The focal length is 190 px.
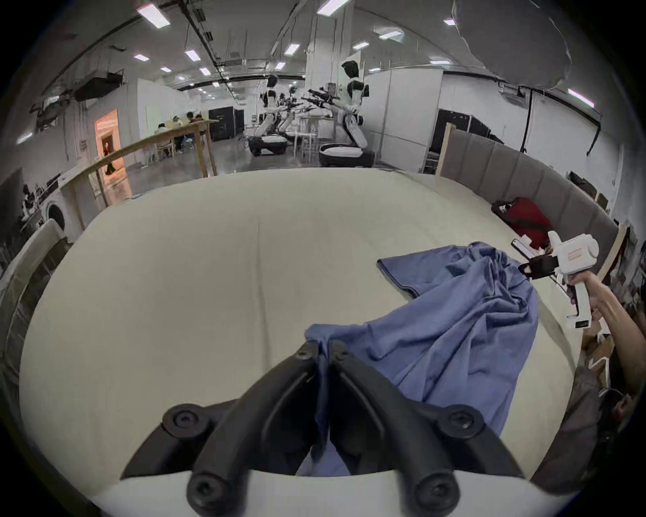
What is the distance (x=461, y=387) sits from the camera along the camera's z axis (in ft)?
0.407

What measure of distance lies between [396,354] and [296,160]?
3.172 m

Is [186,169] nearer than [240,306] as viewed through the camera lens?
No

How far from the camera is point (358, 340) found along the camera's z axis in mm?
177

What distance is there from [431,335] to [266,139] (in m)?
3.593

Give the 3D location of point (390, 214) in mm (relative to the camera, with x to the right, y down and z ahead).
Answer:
(177, -117, 479)

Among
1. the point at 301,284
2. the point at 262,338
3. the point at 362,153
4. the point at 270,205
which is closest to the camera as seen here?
the point at 262,338

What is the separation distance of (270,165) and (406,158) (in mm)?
2071

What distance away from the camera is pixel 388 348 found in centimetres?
16.9

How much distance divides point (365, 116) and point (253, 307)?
402.1 centimetres

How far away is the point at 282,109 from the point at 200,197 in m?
3.205

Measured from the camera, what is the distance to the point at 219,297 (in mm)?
242

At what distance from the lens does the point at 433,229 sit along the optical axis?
0.441 meters

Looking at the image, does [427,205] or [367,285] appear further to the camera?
[427,205]

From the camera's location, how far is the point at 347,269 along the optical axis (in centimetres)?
30.4

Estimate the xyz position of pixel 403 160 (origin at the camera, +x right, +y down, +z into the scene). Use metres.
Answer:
(1.257, -1.539, 2.562)

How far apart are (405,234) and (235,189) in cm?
53.4

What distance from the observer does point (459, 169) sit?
870 millimetres

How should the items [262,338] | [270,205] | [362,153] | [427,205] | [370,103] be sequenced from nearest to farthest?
[262,338] → [270,205] → [427,205] → [362,153] → [370,103]

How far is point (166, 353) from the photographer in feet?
0.540

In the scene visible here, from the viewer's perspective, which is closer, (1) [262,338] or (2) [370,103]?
(1) [262,338]

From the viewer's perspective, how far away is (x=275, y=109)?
2.580 meters

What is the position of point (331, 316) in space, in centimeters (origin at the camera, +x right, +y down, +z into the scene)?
(1.1, 7.3, 23.5)
